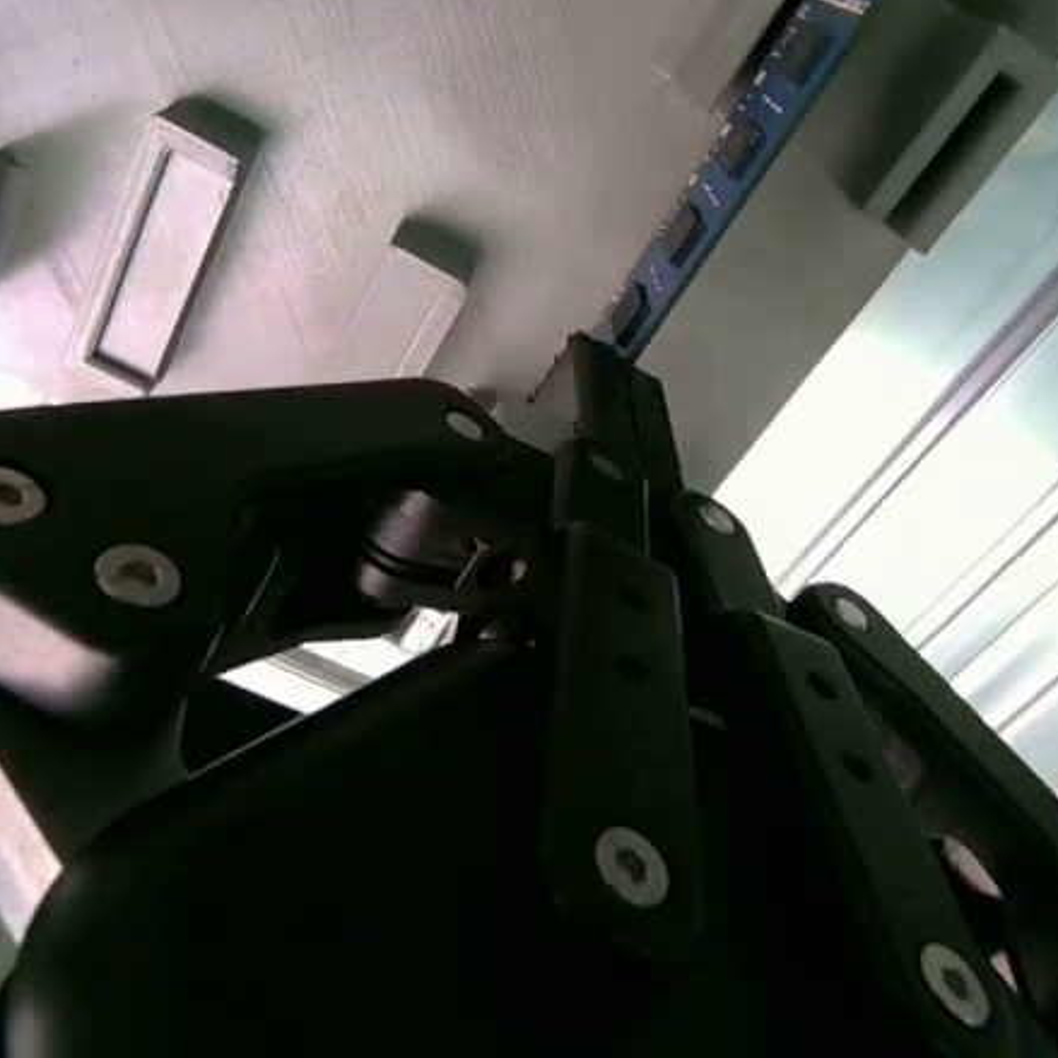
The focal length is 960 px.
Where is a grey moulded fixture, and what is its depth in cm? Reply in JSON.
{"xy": [201, 148], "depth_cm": 17.0}
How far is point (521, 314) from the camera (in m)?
0.197
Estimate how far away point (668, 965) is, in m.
0.062
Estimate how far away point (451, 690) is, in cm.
8.4
